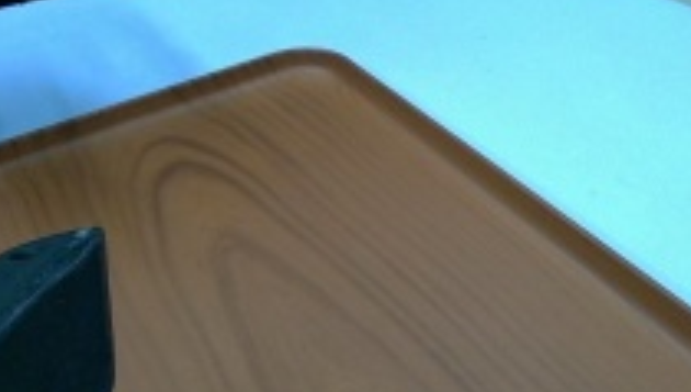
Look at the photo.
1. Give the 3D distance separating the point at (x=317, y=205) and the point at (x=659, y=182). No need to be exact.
160 mm
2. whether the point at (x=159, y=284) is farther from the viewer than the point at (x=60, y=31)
no
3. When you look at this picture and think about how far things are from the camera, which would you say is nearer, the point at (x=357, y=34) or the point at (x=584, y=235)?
the point at (x=584, y=235)
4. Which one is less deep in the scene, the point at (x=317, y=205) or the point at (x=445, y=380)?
the point at (x=445, y=380)
